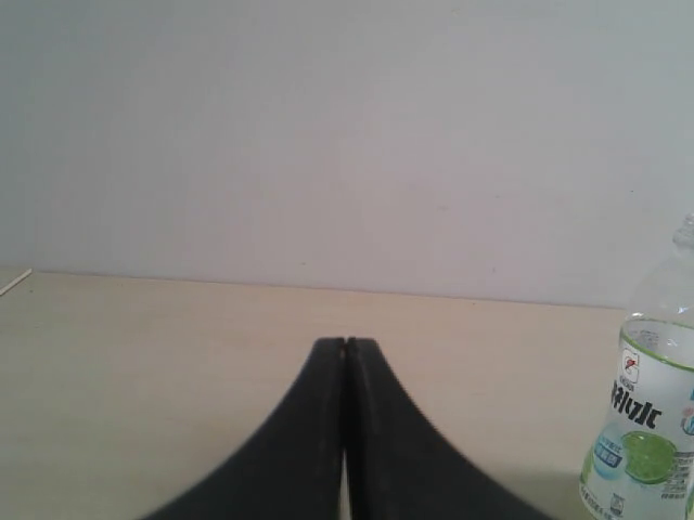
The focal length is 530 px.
What's the distance between the surface at (431, 360) and the surface at (361, 288)? -> Around 17.4 cm.
Need depth of the surface at (654, 249) from the camera. -> Around 70.0 cm.
How much distance separates the camera from the surface at (594, 185)? -> Around 66.5 cm.
Please identify which of the surface at (361, 288) and the surface at (491, 343) is nearest the camera. -> The surface at (491, 343).
I'd like the distance from the camera to the surface at (431, 360). -> Around 57.0 cm.
